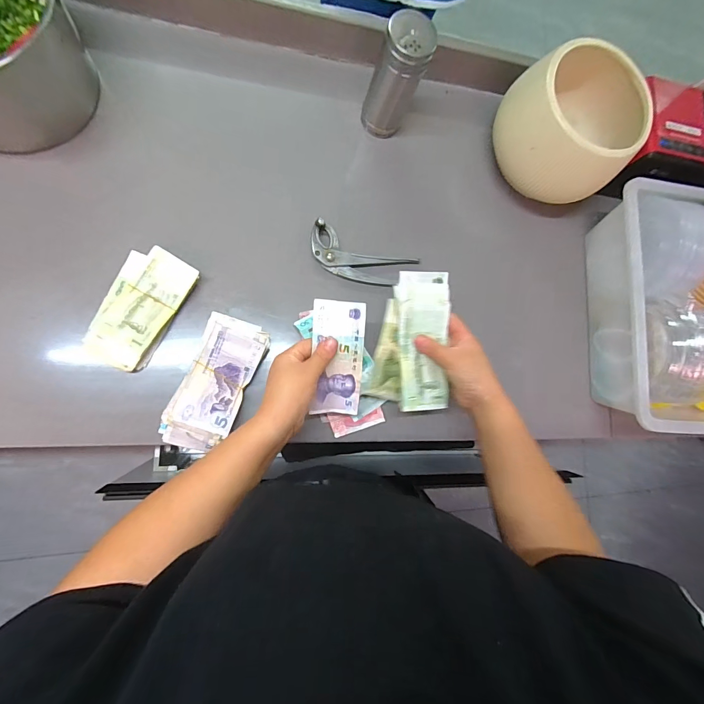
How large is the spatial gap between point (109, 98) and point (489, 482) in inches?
27.25

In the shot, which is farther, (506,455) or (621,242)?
(621,242)

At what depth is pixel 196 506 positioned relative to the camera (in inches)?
11.91

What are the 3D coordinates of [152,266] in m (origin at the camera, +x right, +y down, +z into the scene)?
(-0.243, -0.104, 0.435)

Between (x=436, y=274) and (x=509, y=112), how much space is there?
0.265 meters

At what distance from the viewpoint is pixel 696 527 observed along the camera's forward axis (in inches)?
53.95

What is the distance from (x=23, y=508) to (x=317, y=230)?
1212 millimetres

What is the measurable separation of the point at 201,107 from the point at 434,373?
53.8cm

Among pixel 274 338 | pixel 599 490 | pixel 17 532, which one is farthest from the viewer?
pixel 599 490

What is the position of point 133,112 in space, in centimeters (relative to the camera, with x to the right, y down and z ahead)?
(-31.3, -34.2, 51.0)

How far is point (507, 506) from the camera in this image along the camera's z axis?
368 millimetres

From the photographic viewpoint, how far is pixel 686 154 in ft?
1.642

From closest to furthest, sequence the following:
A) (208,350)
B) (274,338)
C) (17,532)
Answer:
1. (208,350)
2. (274,338)
3. (17,532)

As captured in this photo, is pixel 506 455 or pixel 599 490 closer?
pixel 506 455

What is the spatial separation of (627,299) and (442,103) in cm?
40.6

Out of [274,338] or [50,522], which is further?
[50,522]

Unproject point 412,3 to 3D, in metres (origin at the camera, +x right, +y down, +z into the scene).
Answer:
(0.124, -0.716, 0.733)

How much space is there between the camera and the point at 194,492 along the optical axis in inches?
12.13

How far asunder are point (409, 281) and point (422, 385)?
0.411ft

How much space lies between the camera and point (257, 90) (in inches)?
22.23

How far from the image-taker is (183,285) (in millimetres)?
443

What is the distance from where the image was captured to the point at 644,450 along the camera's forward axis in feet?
4.416

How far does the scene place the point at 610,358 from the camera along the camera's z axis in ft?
1.684
